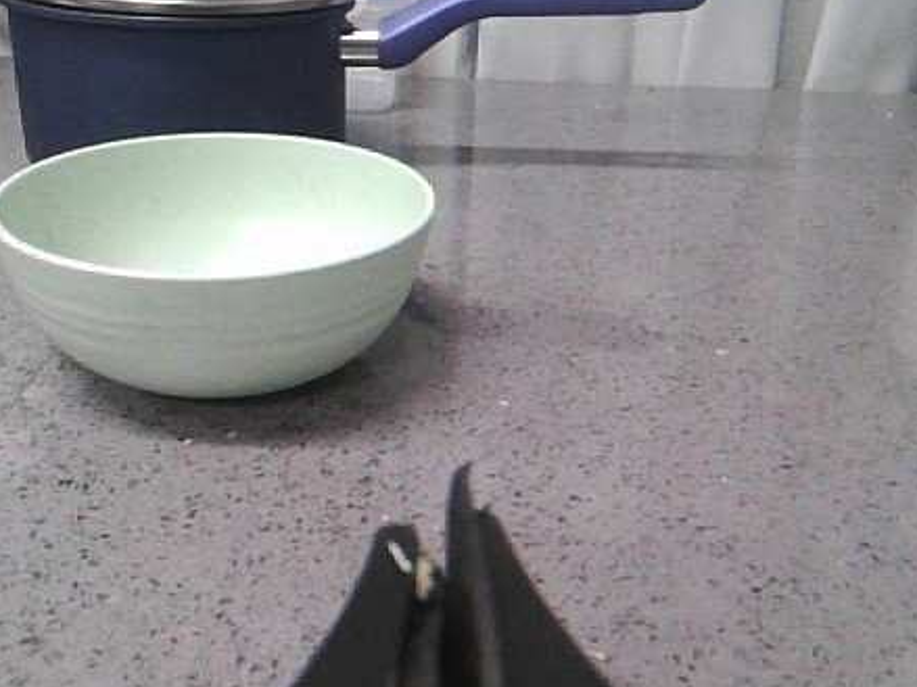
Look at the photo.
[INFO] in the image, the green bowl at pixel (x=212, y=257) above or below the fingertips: above
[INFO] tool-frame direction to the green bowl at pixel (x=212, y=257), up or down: down
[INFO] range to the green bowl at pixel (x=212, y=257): 381 mm
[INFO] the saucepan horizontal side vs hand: left
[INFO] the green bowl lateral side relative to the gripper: left
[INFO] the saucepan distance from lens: 434 mm
